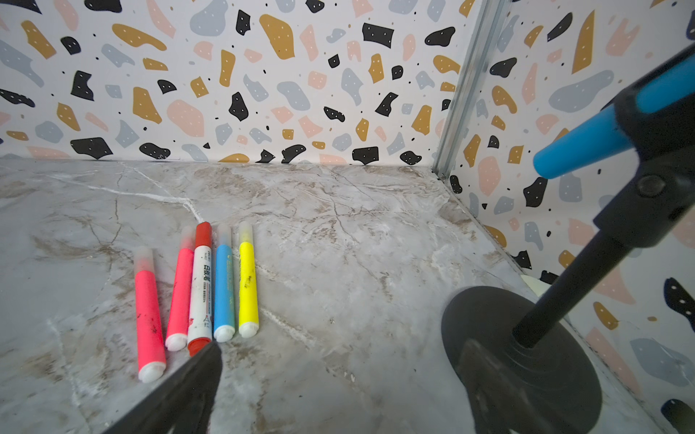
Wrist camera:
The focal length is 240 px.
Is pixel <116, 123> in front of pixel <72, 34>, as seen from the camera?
No.
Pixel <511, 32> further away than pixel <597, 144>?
Yes.
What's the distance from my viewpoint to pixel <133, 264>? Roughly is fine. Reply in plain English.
About 10 inches from the camera.
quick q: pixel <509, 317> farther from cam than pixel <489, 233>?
No.
